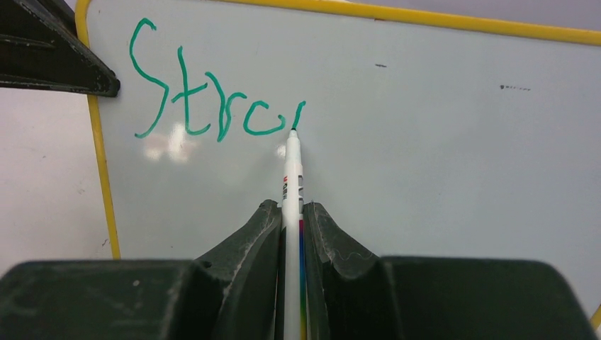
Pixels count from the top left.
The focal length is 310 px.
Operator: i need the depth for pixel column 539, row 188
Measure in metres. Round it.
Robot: Depth: 0.18 m.
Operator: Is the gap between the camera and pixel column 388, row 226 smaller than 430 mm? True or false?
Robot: true
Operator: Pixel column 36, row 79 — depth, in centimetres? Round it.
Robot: Maybe 17 cm.
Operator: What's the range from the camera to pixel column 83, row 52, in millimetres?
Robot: It's 172 mm away.
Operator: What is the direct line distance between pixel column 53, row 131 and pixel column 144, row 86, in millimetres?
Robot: ~329 mm
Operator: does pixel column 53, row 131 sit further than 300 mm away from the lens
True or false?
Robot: true
